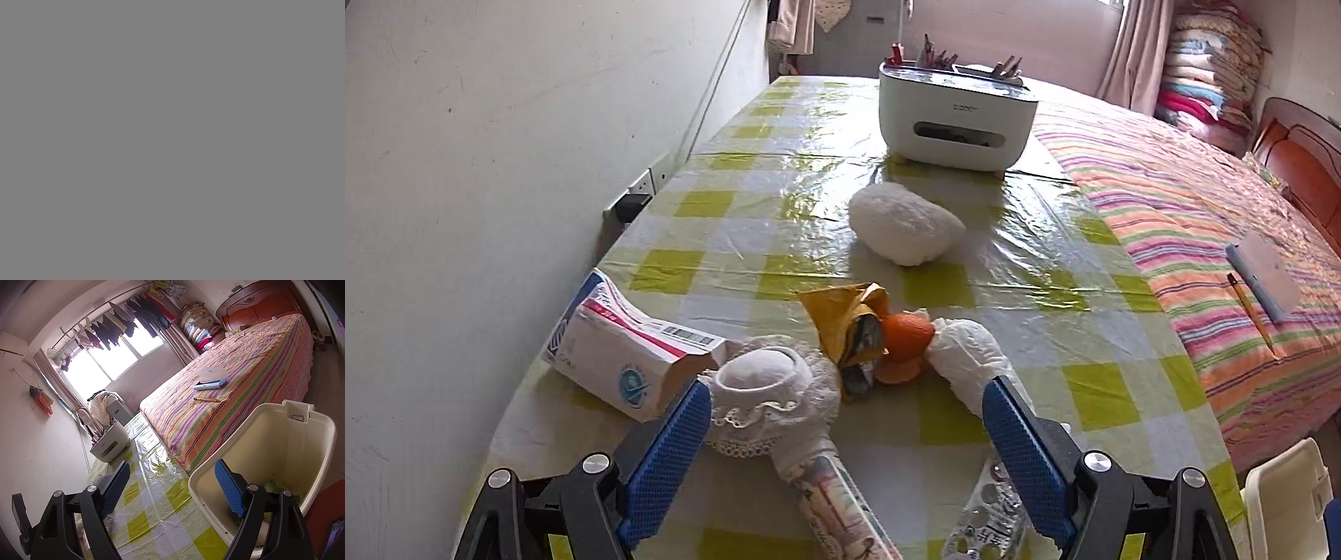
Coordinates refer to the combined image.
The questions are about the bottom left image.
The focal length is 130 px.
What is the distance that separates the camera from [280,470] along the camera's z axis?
242mm

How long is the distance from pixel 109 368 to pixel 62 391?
131.4 centimetres

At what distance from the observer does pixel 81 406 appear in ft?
5.024

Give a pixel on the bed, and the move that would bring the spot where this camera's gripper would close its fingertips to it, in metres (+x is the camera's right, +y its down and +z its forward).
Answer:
[248,366], offset (0.272, -0.254, 0.257)

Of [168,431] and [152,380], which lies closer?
[168,431]

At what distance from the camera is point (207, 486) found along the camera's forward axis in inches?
7.81

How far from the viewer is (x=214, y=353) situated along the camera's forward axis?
3.524ft

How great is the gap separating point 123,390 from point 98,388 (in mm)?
556

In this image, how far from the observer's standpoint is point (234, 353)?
2.058ft

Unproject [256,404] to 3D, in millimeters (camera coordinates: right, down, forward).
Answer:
(259, -68, 348)

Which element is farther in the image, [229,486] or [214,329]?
[214,329]

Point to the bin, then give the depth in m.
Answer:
(280, 435), 0.203 m

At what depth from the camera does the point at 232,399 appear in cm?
32.8

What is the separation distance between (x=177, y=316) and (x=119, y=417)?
2561 millimetres

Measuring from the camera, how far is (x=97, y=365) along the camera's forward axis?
2.271 meters

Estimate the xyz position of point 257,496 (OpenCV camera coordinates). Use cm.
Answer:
(5.2, 4.3, 6.1)

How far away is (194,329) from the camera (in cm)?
203.3

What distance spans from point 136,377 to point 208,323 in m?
1.865

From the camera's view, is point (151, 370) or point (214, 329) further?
point (151, 370)
